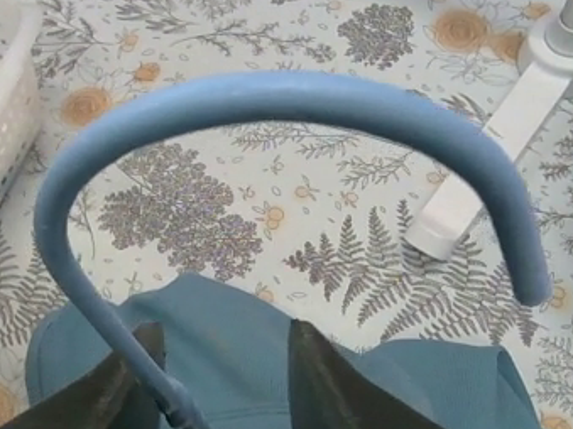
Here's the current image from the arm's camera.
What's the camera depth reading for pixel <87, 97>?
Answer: around 51.4 cm
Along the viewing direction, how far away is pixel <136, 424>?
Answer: around 10.7 cm
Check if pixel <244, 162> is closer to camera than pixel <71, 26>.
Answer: yes
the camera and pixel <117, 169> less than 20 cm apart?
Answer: no
